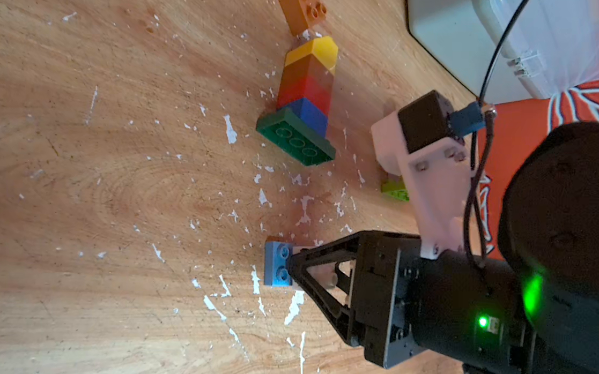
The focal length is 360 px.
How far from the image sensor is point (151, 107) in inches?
8.68

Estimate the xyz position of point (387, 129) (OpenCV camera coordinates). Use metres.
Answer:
(0.059, -0.035, 0.251)

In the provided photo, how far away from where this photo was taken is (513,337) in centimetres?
17.6

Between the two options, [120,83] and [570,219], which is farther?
[120,83]

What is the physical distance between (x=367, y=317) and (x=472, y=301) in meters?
0.06

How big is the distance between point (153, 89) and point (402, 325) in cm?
20.0

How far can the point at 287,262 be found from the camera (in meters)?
0.28

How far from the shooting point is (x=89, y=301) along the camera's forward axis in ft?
0.58

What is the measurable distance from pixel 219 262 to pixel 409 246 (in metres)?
0.12

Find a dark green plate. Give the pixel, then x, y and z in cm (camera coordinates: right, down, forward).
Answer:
[294, 139], at (-0.5, -3.4, 28.8)

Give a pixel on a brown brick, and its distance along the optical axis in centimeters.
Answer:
(303, 6), 32.6 centimeters

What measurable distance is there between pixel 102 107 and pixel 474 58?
560 millimetres

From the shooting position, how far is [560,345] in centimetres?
13.9

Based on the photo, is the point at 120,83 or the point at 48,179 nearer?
the point at 48,179

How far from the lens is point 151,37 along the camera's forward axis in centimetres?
22.8

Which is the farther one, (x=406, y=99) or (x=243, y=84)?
(x=406, y=99)

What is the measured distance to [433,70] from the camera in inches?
23.31

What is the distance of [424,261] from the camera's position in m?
0.22

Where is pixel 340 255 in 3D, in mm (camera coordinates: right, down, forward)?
(27, 44, 242)
